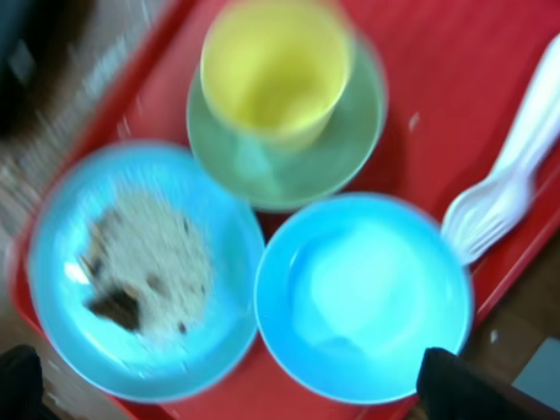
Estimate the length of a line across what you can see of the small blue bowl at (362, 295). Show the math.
Physical size ≈ 12.5 cm
Edges: (278, 361), (442, 238)
Size in pixels = √((442 - 278)² + (361 - 238)²) = 205 px
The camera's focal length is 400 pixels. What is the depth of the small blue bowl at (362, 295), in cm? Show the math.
Distance = focal length × physical size / size in pixels = 400 × 12.5 / 205 = 24.4 cm
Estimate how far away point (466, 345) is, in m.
0.256
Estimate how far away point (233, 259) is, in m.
0.287
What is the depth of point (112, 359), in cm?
30.7
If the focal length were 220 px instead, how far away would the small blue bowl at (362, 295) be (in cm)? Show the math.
Distance = focal length × physical size / size in pixels = 220 × 12.5 / 205 = 13.4 cm
